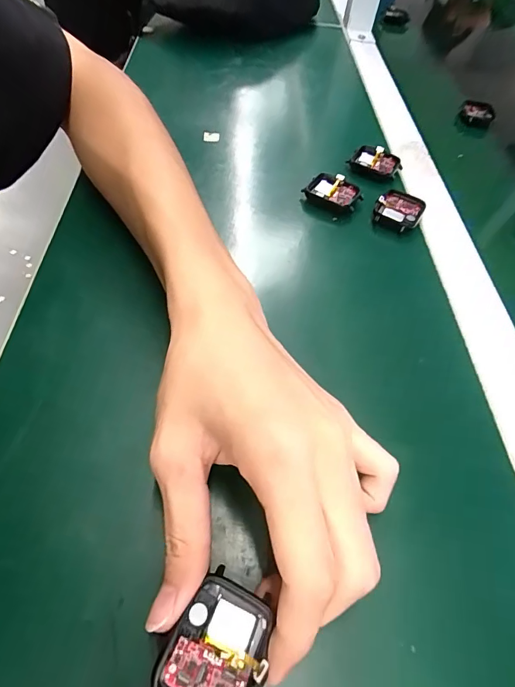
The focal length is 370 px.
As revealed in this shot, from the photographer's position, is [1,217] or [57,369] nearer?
[57,369]

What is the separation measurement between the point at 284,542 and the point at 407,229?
0.874 feet

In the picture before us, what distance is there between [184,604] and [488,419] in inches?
7.73

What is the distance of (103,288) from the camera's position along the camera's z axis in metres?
0.265

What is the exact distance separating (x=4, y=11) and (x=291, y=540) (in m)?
0.341

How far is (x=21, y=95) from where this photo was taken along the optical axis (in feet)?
0.762

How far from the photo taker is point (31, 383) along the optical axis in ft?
0.720

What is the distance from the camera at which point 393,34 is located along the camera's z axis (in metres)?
0.663

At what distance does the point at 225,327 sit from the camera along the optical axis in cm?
18.7

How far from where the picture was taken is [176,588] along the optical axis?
14.6cm

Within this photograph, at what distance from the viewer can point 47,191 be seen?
128.7 cm

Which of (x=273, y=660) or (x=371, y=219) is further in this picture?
(x=371, y=219)

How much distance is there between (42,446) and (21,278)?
1.241m

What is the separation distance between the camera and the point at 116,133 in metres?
0.247

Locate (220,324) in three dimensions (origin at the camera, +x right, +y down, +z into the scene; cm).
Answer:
(-1.8, -1.0, 18.8)

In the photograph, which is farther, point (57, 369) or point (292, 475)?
point (57, 369)

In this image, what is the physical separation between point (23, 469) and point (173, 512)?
0.097 metres

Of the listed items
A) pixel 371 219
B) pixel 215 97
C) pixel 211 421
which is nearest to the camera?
pixel 211 421

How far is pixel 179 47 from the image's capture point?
0.505 metres

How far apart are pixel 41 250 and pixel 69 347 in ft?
4.218

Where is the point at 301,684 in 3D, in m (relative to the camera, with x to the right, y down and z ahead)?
(0.024, 0.191, 0.210)

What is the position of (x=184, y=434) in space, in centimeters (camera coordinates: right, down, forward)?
(-3.1, 3.9, 16.0)

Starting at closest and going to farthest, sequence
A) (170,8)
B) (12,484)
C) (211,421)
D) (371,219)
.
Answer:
(211,421) < (12,484) < (371,219) < (170,8)
